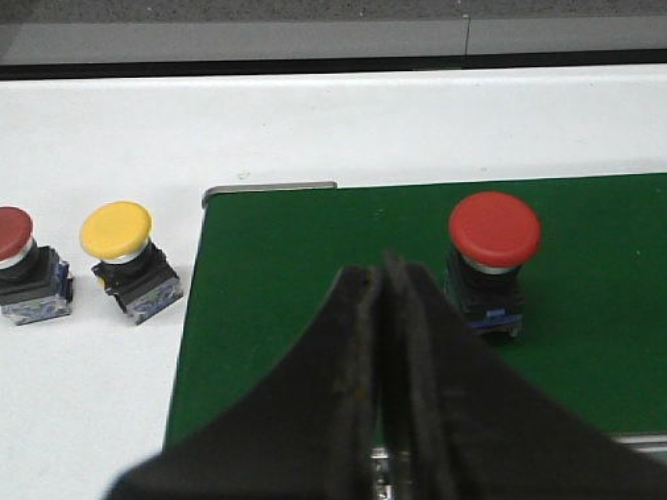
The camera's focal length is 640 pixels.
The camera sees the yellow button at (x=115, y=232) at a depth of 35.8 cm.
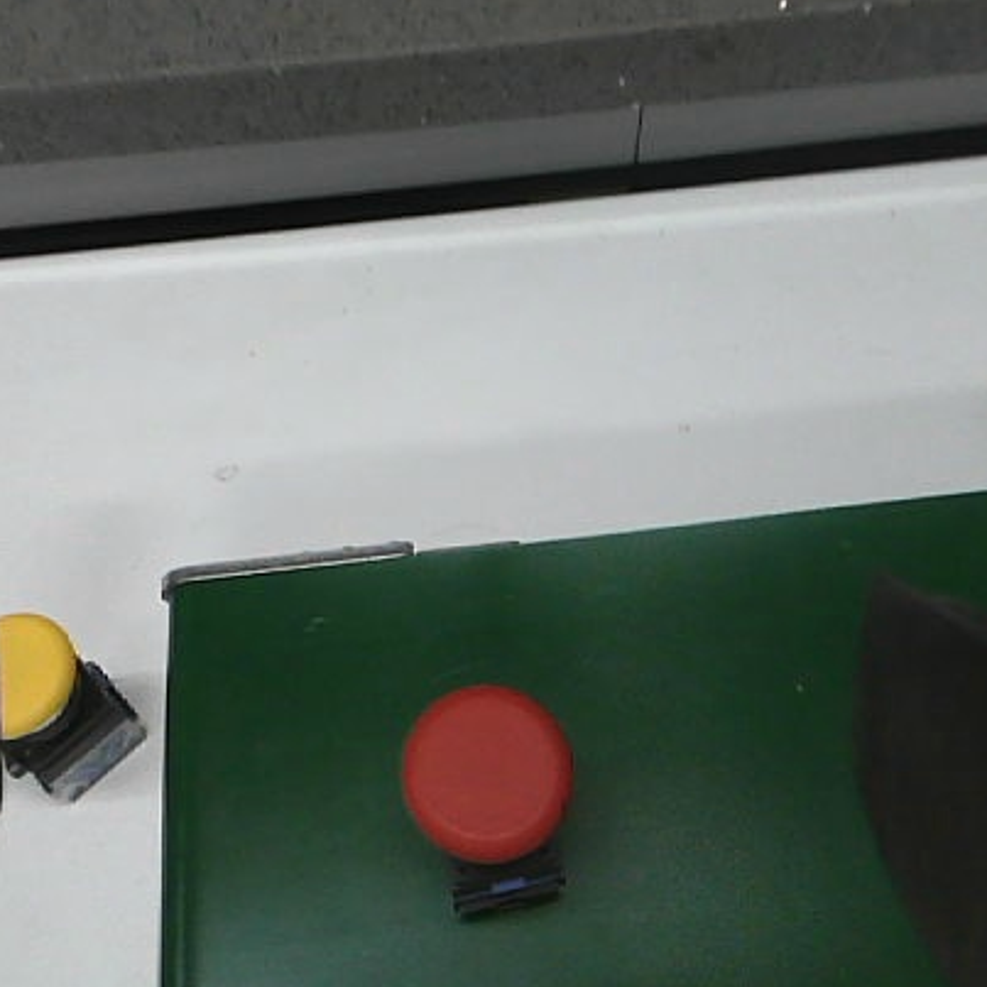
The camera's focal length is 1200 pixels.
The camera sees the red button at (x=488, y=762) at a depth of 29.4 cm.
